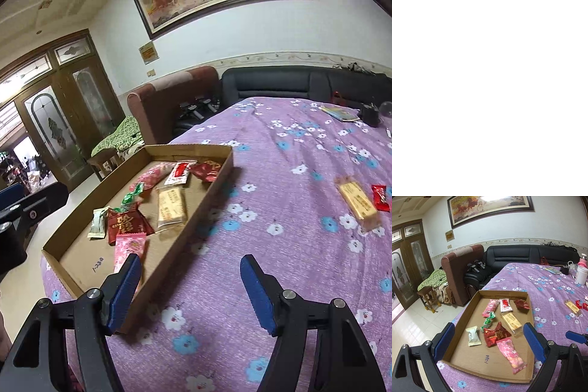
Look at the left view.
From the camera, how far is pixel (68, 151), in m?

approximately 2.41 m

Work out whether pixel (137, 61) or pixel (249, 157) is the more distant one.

pixel (137, 61)

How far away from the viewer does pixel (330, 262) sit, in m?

approximately 0.15 m

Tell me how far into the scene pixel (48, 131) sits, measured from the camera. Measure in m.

approximately 2.06 m

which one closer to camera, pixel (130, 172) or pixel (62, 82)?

pixel (130, 172)

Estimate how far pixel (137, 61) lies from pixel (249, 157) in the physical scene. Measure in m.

approximately 2.78 m

